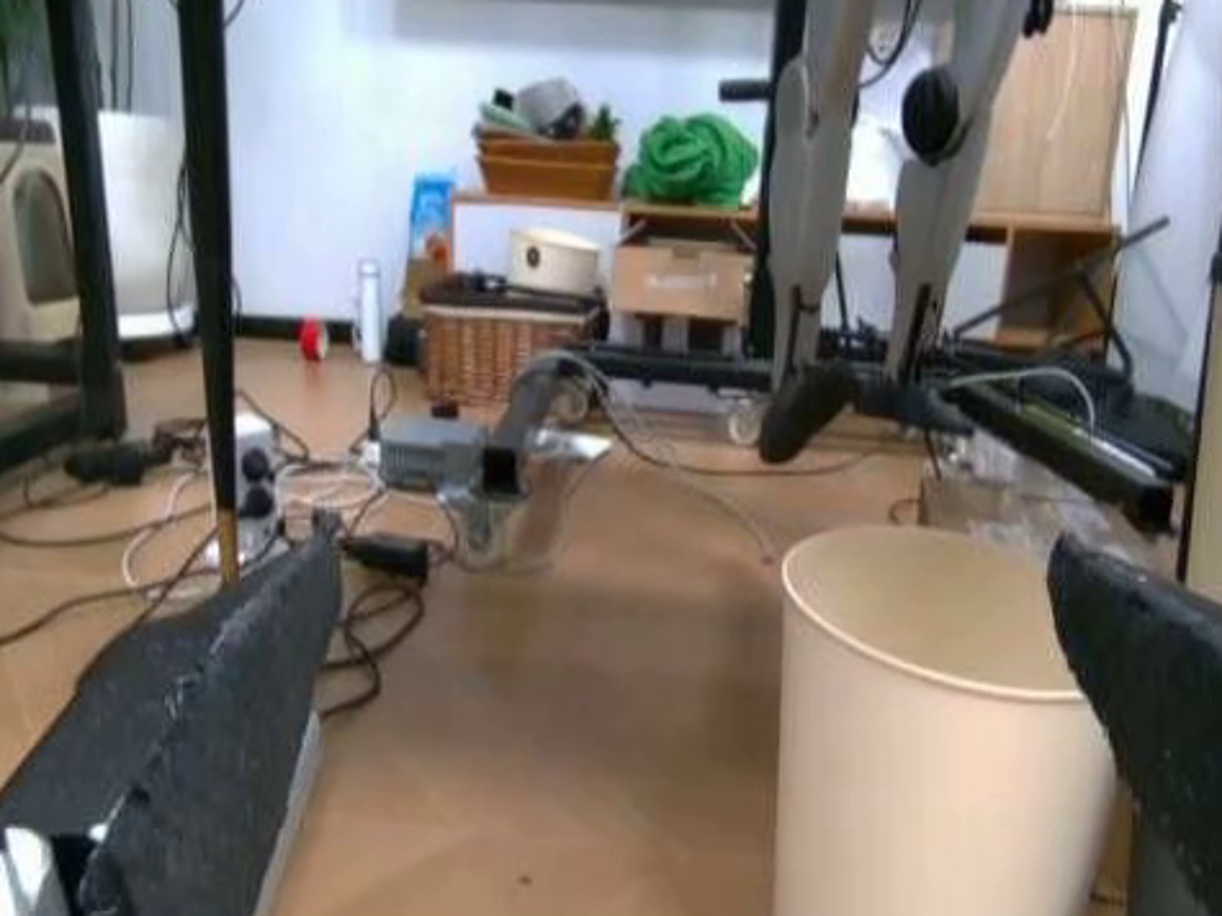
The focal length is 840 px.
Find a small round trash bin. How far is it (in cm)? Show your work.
Pixel: (942, 804)
Opposite edges: (777, 810), (1103, 818)
Span in pixels = √((1103 - 777)² + (818 - 810)²) = 326 px
Real span ≈ 19.1 cm
Distance = focal length · real span / span in pixels = 840 · 19.1 / 326 = 49.2 cm
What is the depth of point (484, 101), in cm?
225.4
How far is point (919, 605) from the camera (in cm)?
63.4
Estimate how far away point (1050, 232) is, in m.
2.216
